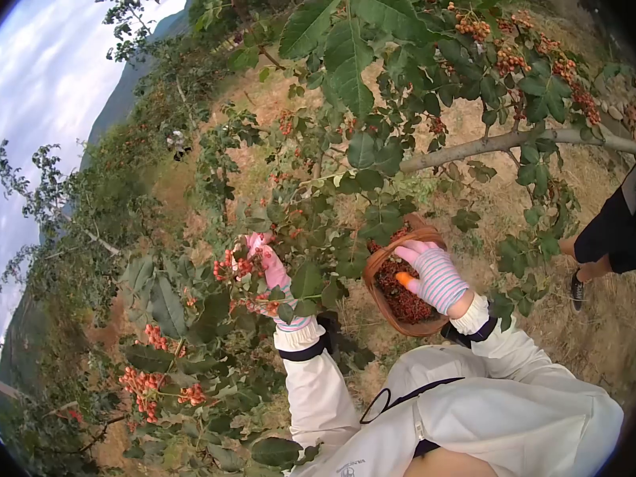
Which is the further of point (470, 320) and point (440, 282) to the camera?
point (440, 282)

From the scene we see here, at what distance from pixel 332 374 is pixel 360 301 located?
1.261 m

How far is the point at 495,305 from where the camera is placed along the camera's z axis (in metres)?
0.250

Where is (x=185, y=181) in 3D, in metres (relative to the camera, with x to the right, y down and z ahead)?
(-2.655, -1.132, 4.301)

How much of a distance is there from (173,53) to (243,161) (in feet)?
9.011

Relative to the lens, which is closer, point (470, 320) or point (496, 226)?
point (470, 320)

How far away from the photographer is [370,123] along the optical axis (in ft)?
1.253

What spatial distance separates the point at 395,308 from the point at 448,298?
53.6cm

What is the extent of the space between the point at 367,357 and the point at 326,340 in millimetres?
239

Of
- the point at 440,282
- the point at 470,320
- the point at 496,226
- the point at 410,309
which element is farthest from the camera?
the point at 496,226

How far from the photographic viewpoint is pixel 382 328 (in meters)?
1.456

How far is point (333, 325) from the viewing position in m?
0.367

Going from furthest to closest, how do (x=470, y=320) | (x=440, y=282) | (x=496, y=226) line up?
(x=496, y=226) → (x=440, y=282) → (x=470, y=320)

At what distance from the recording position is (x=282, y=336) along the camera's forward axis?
315 mm

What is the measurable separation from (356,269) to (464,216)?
21.8cm

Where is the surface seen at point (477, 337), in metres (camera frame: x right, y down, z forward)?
(0.246, 0.153, 0.294)

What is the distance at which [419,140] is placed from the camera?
41.5 centimetres

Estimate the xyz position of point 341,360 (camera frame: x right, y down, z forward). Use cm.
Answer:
(5.4, 26.6, 48.4)

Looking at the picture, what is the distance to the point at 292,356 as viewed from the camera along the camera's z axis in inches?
12.46

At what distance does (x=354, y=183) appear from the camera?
0.237 metres

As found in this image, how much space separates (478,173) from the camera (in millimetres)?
342

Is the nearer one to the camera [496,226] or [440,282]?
[440,282]

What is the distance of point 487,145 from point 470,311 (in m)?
0.234
